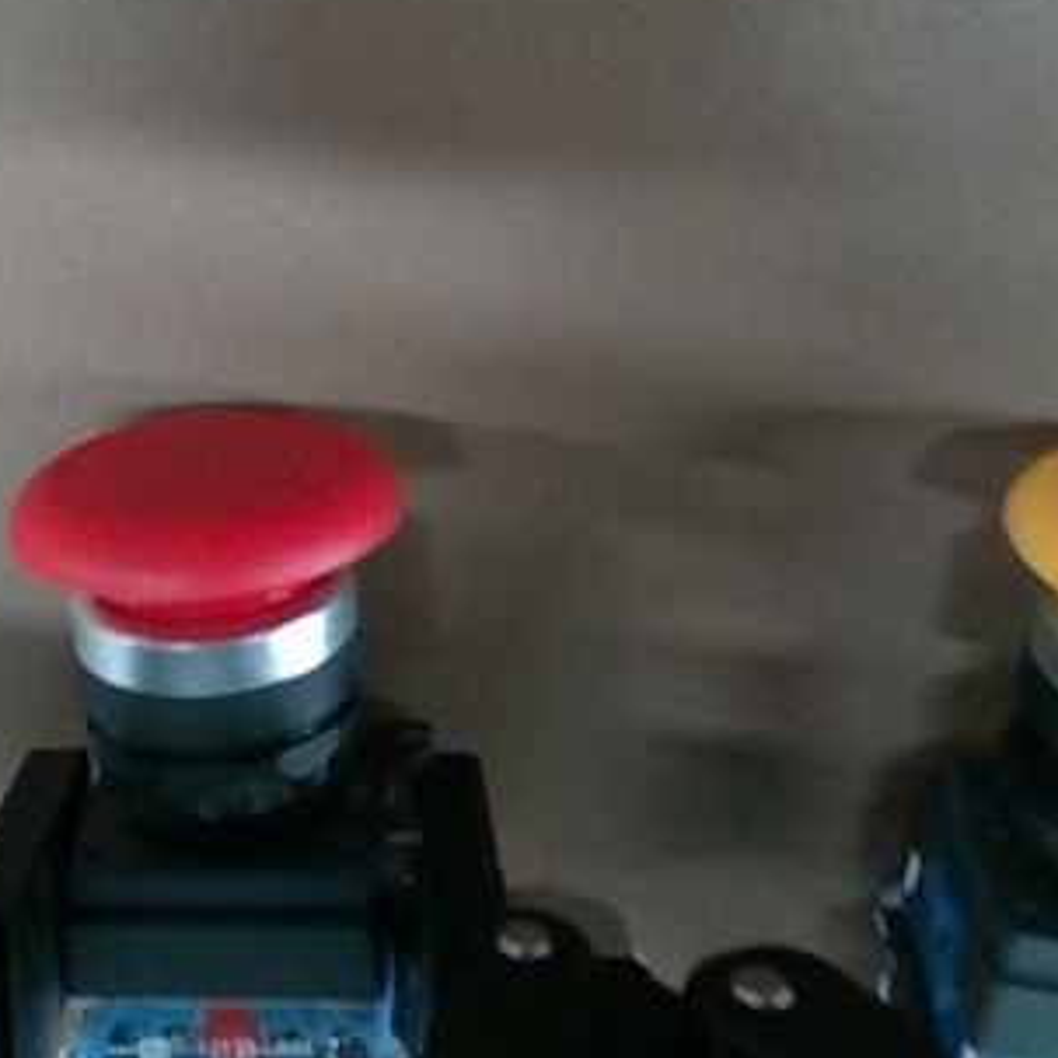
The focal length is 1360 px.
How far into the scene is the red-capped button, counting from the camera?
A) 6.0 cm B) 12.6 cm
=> B
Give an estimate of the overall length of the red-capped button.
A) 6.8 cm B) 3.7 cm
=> B
